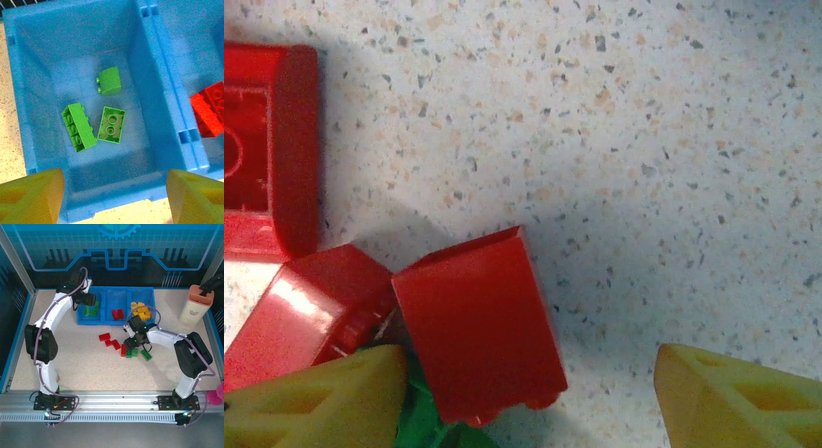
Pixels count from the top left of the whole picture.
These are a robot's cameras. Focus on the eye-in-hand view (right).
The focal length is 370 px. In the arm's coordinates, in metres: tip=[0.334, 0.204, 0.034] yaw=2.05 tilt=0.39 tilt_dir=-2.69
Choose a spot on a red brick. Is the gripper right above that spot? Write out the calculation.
Red brick: at (477, 337)
Spot straight below the gripper: (529, 363)
Error right in the picture ≈ -0.012 m
Error up in the picture ≈ 0.010 m
Picture right, in the arm's axes = (cos(yaw), sin(yaw)) = (cos(2.05), sin(2.05)) = (-0.461, 0.887)
Picture up, in the arm's axes = (-sin(yaw), cos(yaw)) = (-0.887, -0.461)
Move = error right × picture right + error up × picture up = -0.012 × (-0.461, 0.887) + 0.010 × (-0.887, -0.461) = (-0.003, -0.015) m
Target = tip + move = (0.334, 0.204) + (-0.003, -0.015) = (0.331, 0.189) m
Distance to move = √((-0.003)² + (-0.015)²) = 0.015 m
Lined up (within 0.02 m)? 0.015 < 0.02, so yes
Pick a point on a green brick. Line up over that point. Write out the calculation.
Green brick: at (425, 425)
Spot straight below the gripper: (529, 363)
Error right in the picture ≈ -0.029 m
Error up in the picture ≈ -0.022 m
Picture right, in the arm's axes = (cos(yaw), sin(yaw)) = (cos(2.05), sin(2.05)) = (-0.461, 0.887)
Picture up, in the arm's axes = (-sin(yaw), cos(yaw)) = (-0.887, -0.461)
Move = error right × picture right + error up × picture up = -0.029 × (-0.461, 0.887) + (-0.022) × (-0.887, -0.461) = (0.033, -0.016) m
Target = tip + move = (0.334, 0.204) + (0.033, -0.016) = (0.367, 0.188) m
Distance to move = √(0.033² + (-0.016)²) = 0.037 m
Lined up before moving (within 0.02 m)? 0.037 ≥ 0.02, so no
